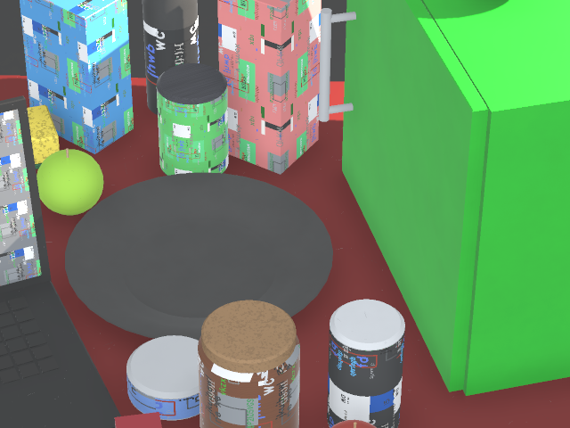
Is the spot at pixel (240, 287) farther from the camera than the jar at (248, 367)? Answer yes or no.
yes

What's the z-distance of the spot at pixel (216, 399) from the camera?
approx. 5.1 feet

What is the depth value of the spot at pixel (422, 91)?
approx. 5.3 feet

